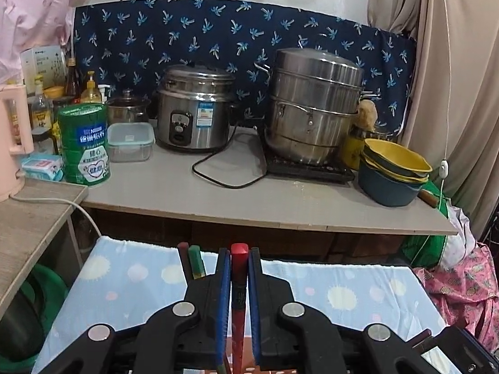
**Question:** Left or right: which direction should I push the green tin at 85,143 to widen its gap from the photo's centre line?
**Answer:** left

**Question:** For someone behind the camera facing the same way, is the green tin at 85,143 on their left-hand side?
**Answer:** yes

